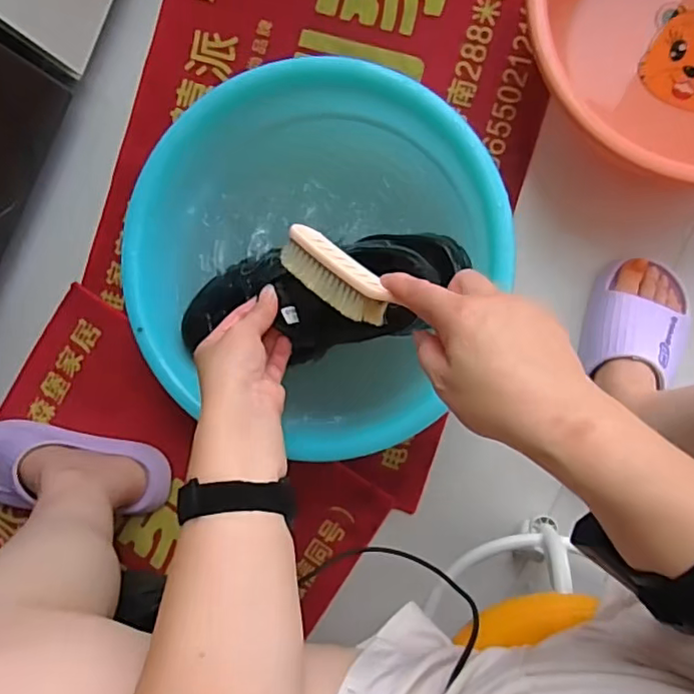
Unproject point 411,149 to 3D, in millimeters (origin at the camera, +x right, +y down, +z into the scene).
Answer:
(67, -199, 561)

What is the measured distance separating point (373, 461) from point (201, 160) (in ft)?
1.25

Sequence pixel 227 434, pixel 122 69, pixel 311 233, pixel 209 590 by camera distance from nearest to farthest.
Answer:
pixel 209 590
pixel 227 434
pixel 311 233
pixel 122 69

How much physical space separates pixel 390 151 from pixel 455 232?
107mm

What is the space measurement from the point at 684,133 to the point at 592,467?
1.770 feet

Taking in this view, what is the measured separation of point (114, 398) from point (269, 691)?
0.54 m

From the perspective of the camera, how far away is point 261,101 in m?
0.56

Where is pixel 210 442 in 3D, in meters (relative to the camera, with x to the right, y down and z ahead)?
(-0.088, 0.062, 0.382)

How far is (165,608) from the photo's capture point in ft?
1.11

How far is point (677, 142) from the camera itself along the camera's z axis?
2.045 feet

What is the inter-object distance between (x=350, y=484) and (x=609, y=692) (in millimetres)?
383

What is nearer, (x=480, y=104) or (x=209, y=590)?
(x=209, y=590)

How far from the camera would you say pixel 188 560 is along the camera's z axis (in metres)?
0.35

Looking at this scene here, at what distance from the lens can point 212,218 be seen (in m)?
0.62

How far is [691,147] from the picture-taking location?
2.056 ft

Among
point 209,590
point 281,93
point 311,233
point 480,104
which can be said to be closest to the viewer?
point 209,590

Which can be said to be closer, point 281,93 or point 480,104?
point 281,93

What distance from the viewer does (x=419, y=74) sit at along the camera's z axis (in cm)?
65.6

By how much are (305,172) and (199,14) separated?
11.52 inches

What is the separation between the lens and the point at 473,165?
1.684 ft

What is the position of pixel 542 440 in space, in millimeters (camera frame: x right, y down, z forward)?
(98, 46, 273)

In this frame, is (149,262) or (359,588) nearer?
(149,262)

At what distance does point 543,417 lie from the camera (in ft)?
0.90
